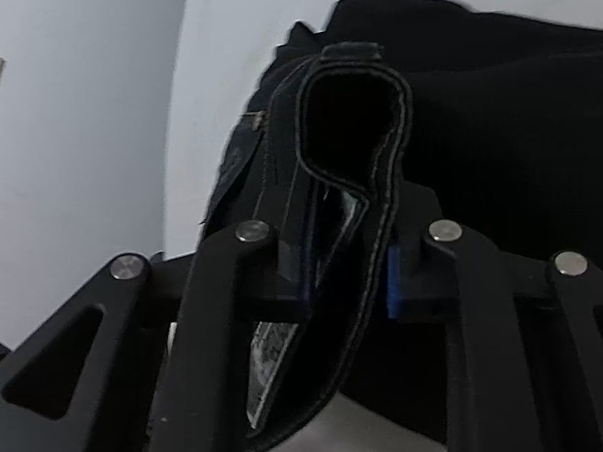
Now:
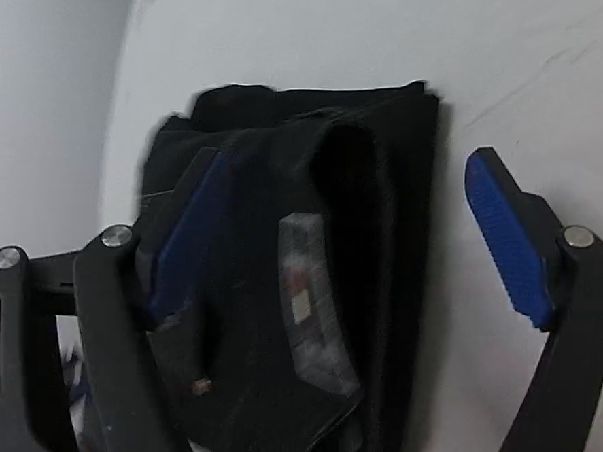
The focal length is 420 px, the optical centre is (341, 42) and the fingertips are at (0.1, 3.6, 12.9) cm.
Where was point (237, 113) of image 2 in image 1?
[406, 28]
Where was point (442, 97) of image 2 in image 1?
out of view
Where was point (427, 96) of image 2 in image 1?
out of view
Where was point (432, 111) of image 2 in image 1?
out of view
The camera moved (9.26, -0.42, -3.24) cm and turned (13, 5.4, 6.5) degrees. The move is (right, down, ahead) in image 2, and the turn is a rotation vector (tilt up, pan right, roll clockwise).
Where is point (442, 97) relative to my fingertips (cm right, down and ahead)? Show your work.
In image 1: out of view, so can't triangulate
Estimated depth ≈ 18.4 cm
Right of the camera = (x - centre x) × depth / focal length = (442 - 341) × 18.4 / 420 = 4.4 cm
Down from the camera = (y - centre y) × depth / focal length = (97 - 42) × 18.4 / 420 = 2.4 cm
From the fingertips = (right, down, depth) - fingertips = (4.4, 2.4, 18.4) - (0.1, 3.6, 12.9) = (4.3, -1.2, 5.5) cm
If I closed now, would that point be between the fingertips? no
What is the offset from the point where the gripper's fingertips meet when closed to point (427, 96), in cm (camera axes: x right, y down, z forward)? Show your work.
In image 1: out of view, so can't triangulate
Estimated depth ≈ 18.0 cm
Right of the camera = (x - centre x) × depth / focal length = (427 - 341) × 18.0 / 420 = 3.7 cm
Down from the camera = (y - centre y) × depth / focal length = (96 - 42) × 18.0 / 420 = 2.3 cm
From the fingertips = (right, down, depth) - fingertips = (3.7, 2.3, 18.0) - (0.1, 3.6, 12.9) = (3.6, -1.3, 5.1) cm
If I closed now, would that point be between the fingertips? no
